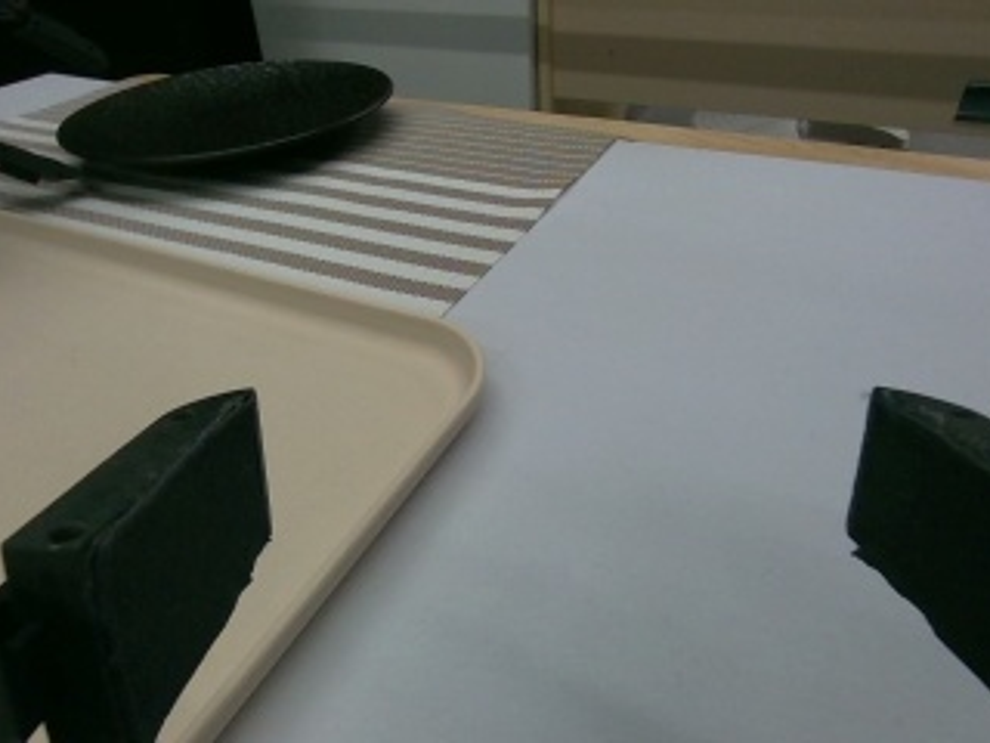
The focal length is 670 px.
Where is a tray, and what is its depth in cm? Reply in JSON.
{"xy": [38, 332], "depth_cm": 26.1}
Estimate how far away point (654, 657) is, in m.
0.147
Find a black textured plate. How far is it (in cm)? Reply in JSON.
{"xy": [215, 116], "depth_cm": 45.3}
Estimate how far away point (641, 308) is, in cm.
25.8
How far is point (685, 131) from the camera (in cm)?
46.1
